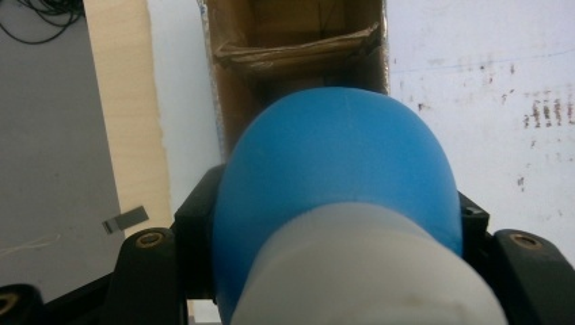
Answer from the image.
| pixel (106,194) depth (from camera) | 42.8 in |
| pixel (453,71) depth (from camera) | 12.7 in |
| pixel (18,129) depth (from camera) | 42.7 in |
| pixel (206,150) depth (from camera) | 14.2 in |
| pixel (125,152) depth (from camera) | 15.1 in |
